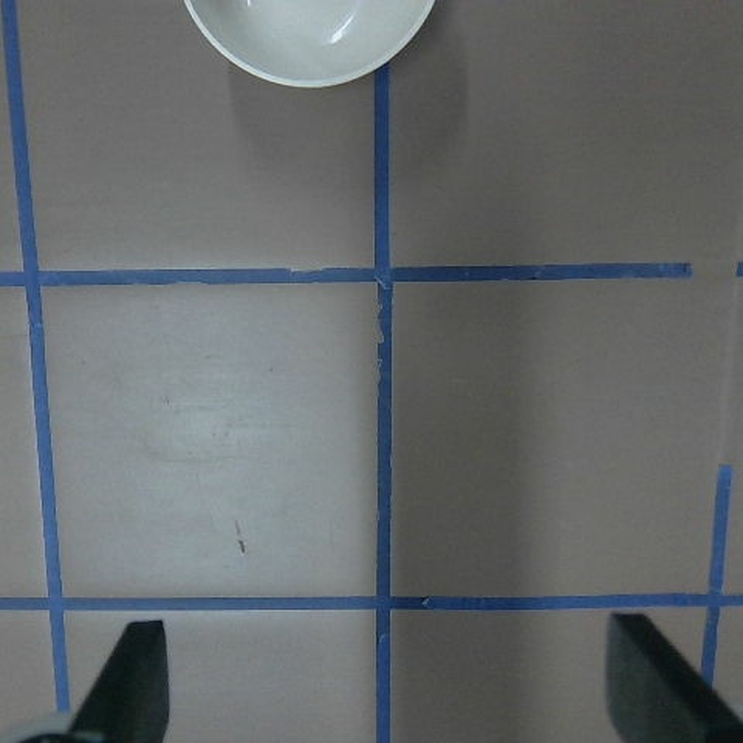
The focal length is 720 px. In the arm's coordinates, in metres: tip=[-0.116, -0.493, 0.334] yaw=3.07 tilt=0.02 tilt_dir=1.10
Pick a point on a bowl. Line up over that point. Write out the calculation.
Bowl: at (293, 42)
Going straight down, the gripper lands at: (351, 391)
Gap right in the picture ≈ -0.034 m
Gap up in the picture ≈ 0.229 m
Picture right, in the arm's axes = (cos(yaw), sin(yaw)) = (cos(3.07), sin(3.07)) = (-0.997, 0.072)
Picture up, in the arm's axes = (-sin(yaw), cos(yaw)) = (-0.072, -0.997)
Move = gap right × picture right + gap up × picture up = -0.034 × (-0.997, 0.072) + 0.229 × (-0.072, -0.997) = (0.017, -0.231) m
New position = tip + move = (-0.116, -0.493) + (0.017, -0.231) = (-0.099, -0.724) m
Distance to move = √(0.017² + (-0.231)²) = 0.232 m
Lined up already (within 0.02 m)? 0.232 ≥ 0.02, so no
